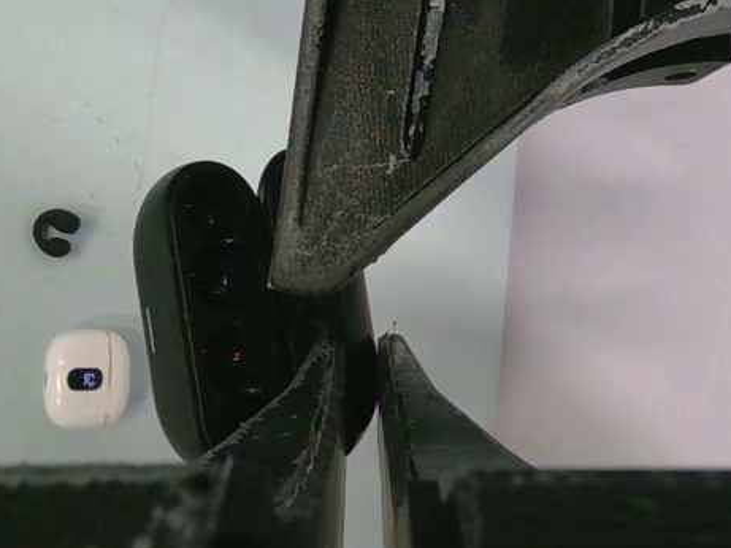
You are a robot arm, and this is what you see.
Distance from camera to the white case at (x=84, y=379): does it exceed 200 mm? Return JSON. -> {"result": true}
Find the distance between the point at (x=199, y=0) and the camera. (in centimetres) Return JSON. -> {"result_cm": 46.1}
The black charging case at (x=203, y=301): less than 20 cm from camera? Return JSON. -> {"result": true}
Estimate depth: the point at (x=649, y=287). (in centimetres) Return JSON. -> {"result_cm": 59.1}
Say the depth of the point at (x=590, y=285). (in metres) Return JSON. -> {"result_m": 0.630}
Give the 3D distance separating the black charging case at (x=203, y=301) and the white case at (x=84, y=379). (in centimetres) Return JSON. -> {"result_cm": 25.7}
